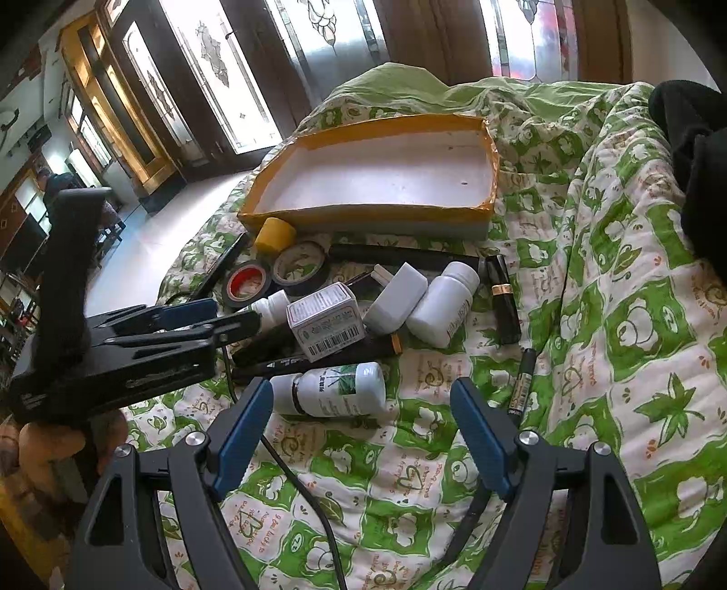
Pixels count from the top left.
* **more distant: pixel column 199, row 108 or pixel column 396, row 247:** Pixel column 199, row 108.
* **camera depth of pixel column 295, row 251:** 28.5 cm.
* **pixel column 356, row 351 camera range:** 19.8 cm.
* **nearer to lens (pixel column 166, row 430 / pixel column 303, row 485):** Pixel column 303, row 485.
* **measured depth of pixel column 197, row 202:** 180.4 cm.
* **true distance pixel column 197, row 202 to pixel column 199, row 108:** 75.7 cm.
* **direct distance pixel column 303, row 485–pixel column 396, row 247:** 21.2 cm.
